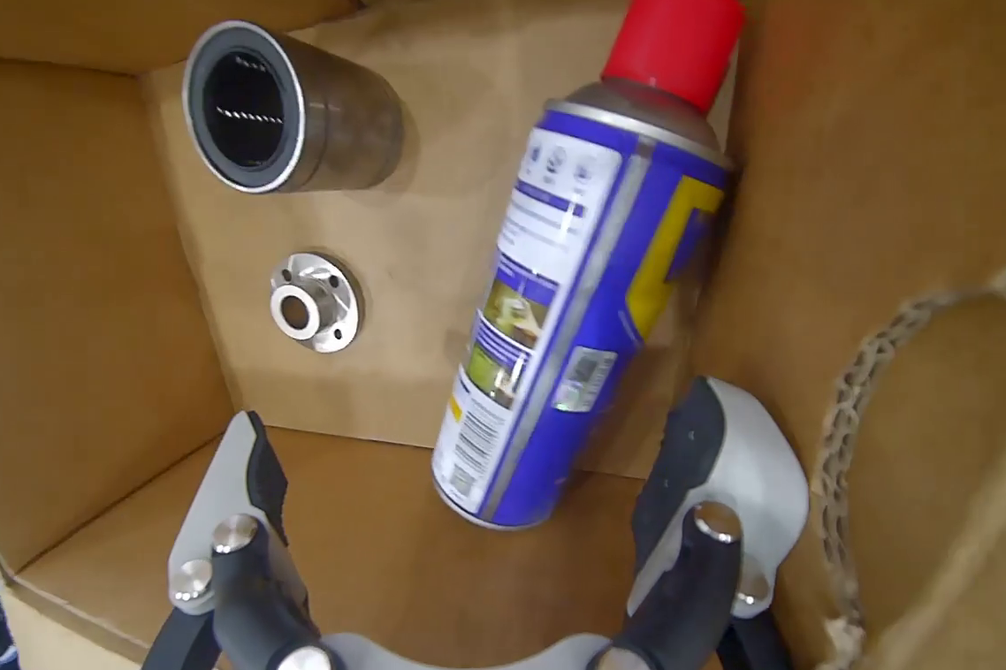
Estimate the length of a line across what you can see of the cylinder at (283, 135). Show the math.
Physical size ~ 5.0 cm
Endpoints: (264, 192), (315, 47)
Size in pixels = sqrt((315 - 264)**2 + (192 - 47)**2) = 154 px
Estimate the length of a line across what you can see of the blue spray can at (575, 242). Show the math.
Physical size ~ 6.0 cm
Endpoints: (508, 206), (670, 294)
Size in pixels = sqrt((670 - 508)**2 + (294 - 206)**2) = 184 px
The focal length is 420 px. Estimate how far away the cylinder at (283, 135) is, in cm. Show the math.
Distance = focal length * physical size / size in pixels = 420 * 5.0 / 154 = 13.6 cm
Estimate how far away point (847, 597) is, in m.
0.063
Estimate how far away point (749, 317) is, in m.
0.116
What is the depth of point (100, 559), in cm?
17.8
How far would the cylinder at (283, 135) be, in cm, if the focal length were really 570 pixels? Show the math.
Distance = focal length * physical size / size in pixels = 570 * 5.0 / 154 = 18.5 cm
